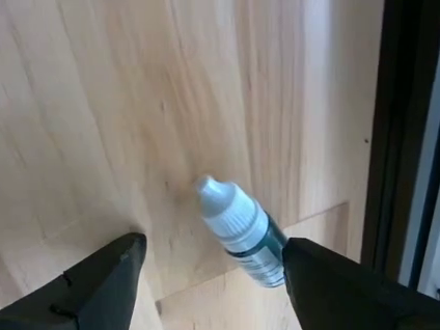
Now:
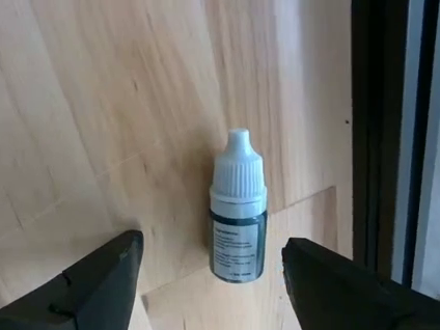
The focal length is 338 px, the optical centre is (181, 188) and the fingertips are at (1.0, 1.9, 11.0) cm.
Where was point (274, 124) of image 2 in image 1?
[295, 143]
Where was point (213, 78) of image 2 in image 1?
[238, 99]
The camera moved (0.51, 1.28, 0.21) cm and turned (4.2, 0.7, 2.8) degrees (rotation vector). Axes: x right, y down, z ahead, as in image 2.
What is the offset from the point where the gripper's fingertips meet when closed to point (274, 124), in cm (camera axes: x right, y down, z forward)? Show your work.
In image 1: (295, 143)
Lens distortion: small
Without the rotation = (295, 143) rotated by (-4.2, -0.7, -2.8) degrees = (288, 163)
Shift in y = 163 - 124 = 39 px
Pixels from centre = 163 - 188 = -25 px
Depth = (focal length * move down - pixels from centre * move ahead) / shift = (338 * 1.28 - (-25) * 0.21) / 39 = (432.64 - (-5.25)) / 39 = 437.89 / 39 = 11.2 cm
Right of the camera = (x - centre x) * depth / focal length = (274 - 181) * 11.2 / 338 = 3.1 cm
Down from the camera = (y - centre y) * depth / focal length = (124 - 188) * 11.2 / 338 = -2.1 cm
Offset = (right, down, depth) - fingertips = (3.1, -2.1, 11.2) - (1.0, 1.9, 11.0) = (2.1, -4.0, 0.2) cm
Is that point where the fingertips would close? no
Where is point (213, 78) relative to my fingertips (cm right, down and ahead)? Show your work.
In image 1: (238, 99)
Lens distortion: small
Without the rotation = (238, 99) rotated by (-4.2, -0.7, -2.8) degrees = (229, 123)
Shift in y = 123 - 78 = 45 px
Pixels from centre = 123 - 188 = -65 px
Depth = (focal length * move down - pixels from centre * move ahead) / shift = (338 * 1.28 - (-65) * 0.21) / 45 = (432.64 - (-13.65)) / 45 = 446.29 / 45 = 9.9 cm
Right of the camera = (x - centre x) * depth / focal length = (213 - 181) * 9.9 / 338 = 0.9 cm
Down from the camera = (y - centre y) * depth / focal length = (78 - 188) * 9.9 / 338 = -3.2 cm
Offset = (right, down, depth) - fingertips = (0.9, -3.2, 9.9) - (1.0, 1.9, 11.0) = (-0.1, -5.1, -1.1) cm
Is that point where the fingertips would close? no
